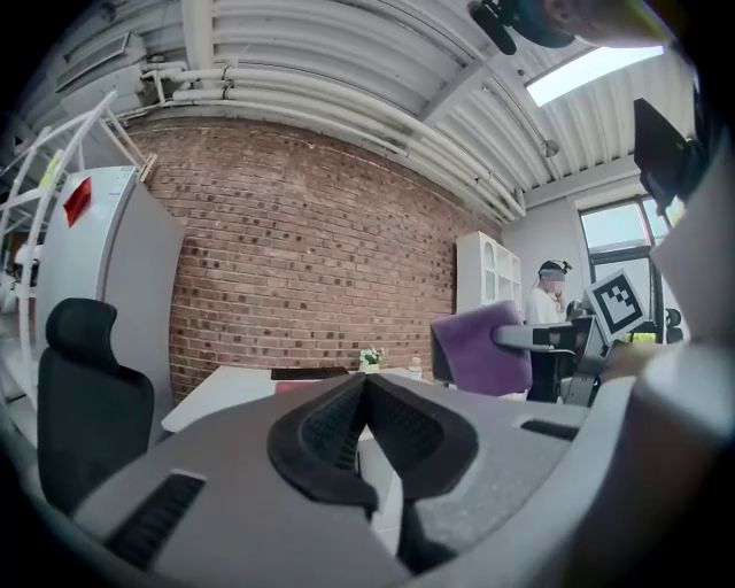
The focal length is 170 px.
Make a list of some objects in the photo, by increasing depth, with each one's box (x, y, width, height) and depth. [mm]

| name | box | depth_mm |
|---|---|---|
| red paper | [274, 380, 40, 14] | 760 |
| potted plant | [359, 348, 27, 25] | 1000 |
| white shelf cabinet | [456, 232, 65, 80] | 1366 |

